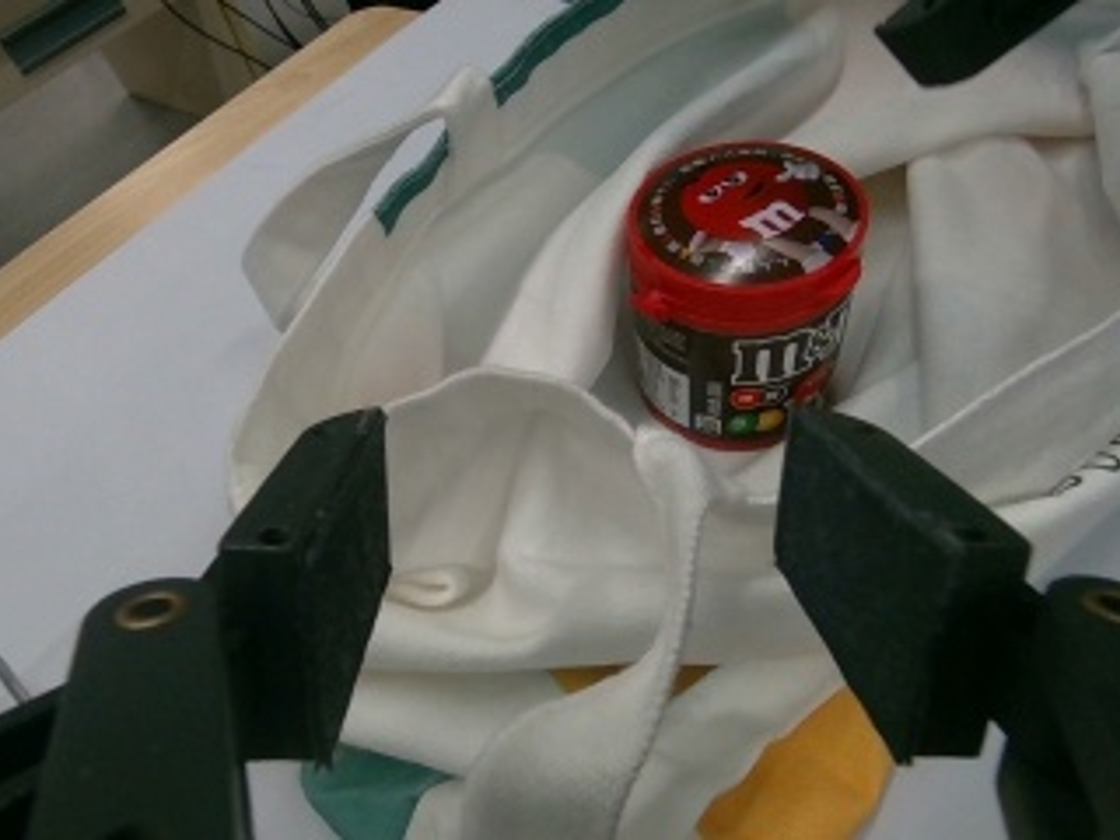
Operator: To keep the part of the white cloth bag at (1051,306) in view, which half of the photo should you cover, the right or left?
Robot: left
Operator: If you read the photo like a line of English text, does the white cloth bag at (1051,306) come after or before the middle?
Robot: after
